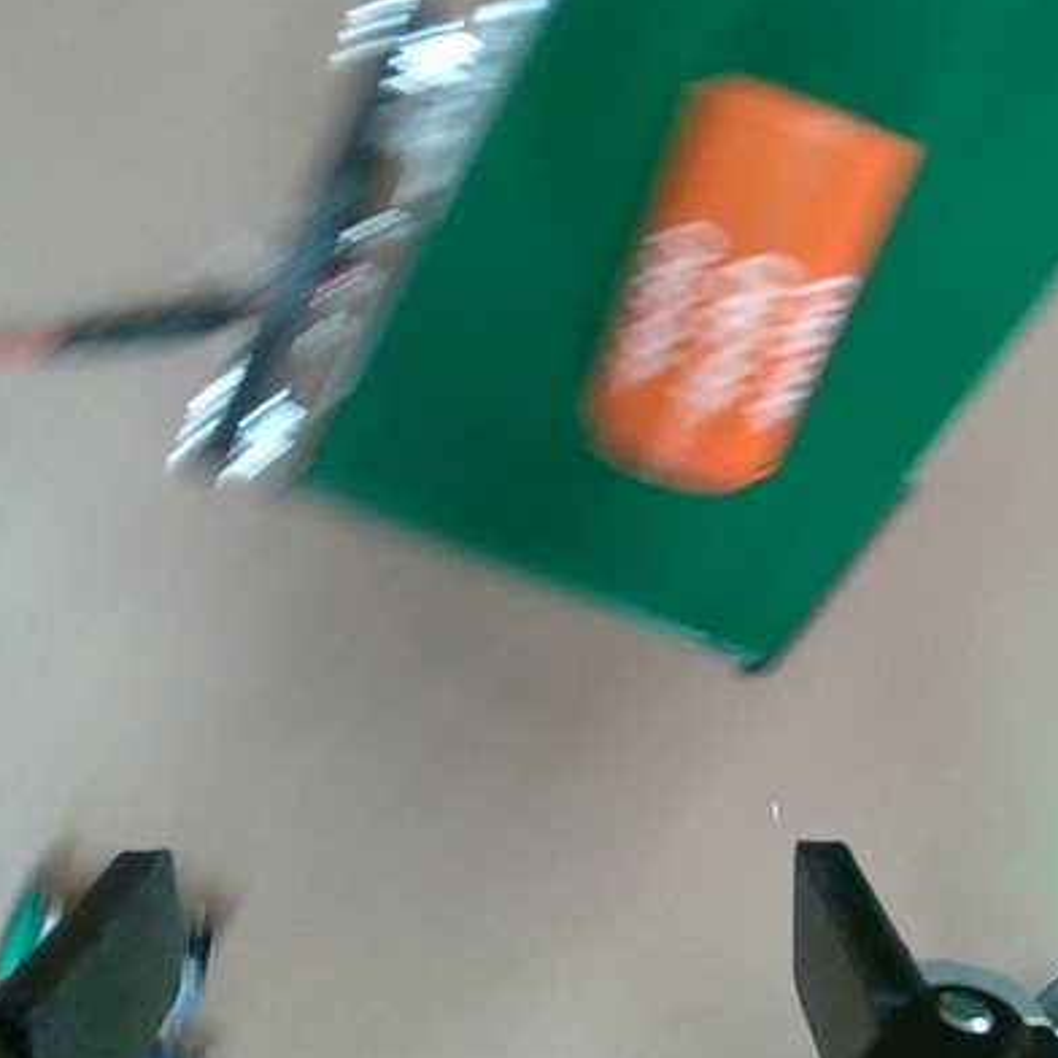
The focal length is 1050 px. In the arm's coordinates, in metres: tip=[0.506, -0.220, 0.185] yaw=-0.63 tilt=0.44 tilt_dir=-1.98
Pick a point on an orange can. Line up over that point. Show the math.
Orange can: pixel (781, 190)
Spot straight below the gripper: (467, 470)
Error right in the picture: about 0.067 m
Error up in the picture: about 0.079 m
Picture right, in the arm's axes = (cos(yaw), sin(yaw)) = (cos(-0.63), sin(-0.63)) = (0.808, -0.589)
Picture up, in the arm's axes = (-sin(yaw), cos(yaw)) = (0.589, 0.808)
Move = error right * picture right + error up * picture up = 0.067 * (0.808, -0.589) + 0.079 * (0.589, 0.808) = (0.101, 0.024) m
Target = tip + move = (0.506, -0.220) + (0.101, 0.024) = (0.607, -0.196) m
Distance to move = sqrt(0.101^2 + 0.024^2) = 0.104 m
Lined up before the move (within 0.02 m)? 0.104 >= 0.02, so no
